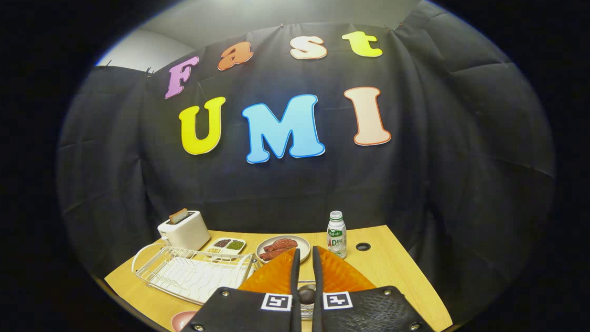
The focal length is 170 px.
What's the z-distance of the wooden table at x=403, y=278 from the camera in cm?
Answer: roughly 29.7 cm
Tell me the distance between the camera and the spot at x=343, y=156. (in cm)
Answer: roughly 67.8 cm
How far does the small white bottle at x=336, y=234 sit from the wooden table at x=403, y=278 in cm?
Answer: roughly 26.1 cm
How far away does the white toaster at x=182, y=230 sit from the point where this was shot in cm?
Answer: roughly 51.8 cm
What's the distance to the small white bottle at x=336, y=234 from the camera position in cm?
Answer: roughly 44.4 cm
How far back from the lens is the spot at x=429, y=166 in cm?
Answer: roughly 62.0 cm
